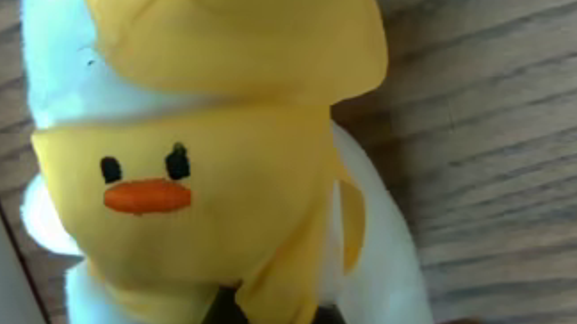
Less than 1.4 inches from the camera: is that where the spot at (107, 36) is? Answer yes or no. no
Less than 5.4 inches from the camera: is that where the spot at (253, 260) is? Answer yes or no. yes
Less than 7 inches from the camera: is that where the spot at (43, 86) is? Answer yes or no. yes
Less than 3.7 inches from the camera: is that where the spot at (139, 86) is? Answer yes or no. yes
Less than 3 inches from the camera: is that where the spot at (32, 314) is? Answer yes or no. no
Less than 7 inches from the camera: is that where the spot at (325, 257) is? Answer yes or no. yes
